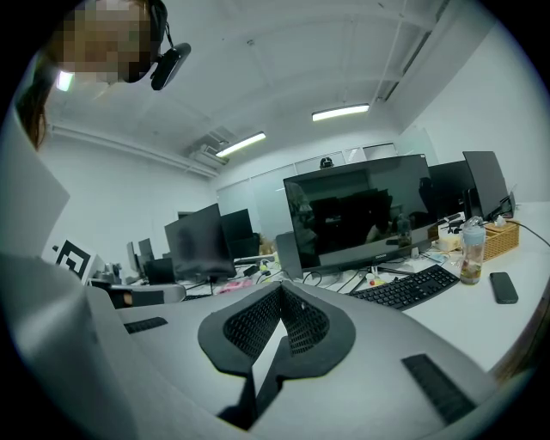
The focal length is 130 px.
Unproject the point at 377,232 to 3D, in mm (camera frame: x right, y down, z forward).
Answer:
(344, 47, 404)

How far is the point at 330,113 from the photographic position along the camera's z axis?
6.383 feet

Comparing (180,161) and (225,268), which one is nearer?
(225,268)

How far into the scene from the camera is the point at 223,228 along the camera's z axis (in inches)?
22.60

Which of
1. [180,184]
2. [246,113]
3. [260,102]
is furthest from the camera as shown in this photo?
[180,184]

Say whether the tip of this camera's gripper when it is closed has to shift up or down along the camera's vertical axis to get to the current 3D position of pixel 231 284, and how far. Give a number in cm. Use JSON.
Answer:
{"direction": "down", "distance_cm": 29.2}

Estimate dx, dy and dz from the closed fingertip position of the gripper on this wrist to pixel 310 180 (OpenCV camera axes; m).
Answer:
(0.109, -0.189, 0.337)

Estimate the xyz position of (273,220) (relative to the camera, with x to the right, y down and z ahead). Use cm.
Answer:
(-19.2, 2.7, 313.5)

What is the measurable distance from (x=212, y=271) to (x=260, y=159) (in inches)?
121.92

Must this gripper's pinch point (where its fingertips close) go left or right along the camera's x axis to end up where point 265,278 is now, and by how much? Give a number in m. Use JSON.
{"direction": "left", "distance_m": 0.081}

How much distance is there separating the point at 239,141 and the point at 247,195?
1339mm

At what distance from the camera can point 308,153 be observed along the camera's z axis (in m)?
2.843

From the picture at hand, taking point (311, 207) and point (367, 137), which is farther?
point (367, 137)

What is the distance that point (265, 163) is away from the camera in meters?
3.111

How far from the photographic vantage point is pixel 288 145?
293.2cm

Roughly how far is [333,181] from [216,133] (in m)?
2.983

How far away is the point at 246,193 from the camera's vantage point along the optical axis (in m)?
3.284

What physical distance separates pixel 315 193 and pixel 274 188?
274.4cm

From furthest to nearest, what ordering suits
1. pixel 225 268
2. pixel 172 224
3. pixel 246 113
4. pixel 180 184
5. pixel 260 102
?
pixel 180 184 → pixel 246 113 → pixel 260 102 → pixel 172 224 → pixel 225 268

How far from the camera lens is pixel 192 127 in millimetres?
2180

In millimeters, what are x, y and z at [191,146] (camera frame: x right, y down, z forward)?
(-2354, -1897, 2719)

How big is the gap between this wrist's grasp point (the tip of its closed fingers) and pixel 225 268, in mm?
588

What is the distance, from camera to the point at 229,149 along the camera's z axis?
2494mm

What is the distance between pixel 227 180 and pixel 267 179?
122.4cm

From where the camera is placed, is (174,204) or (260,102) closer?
(260,102)

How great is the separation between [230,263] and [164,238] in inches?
107.91

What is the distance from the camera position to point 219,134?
2.312m
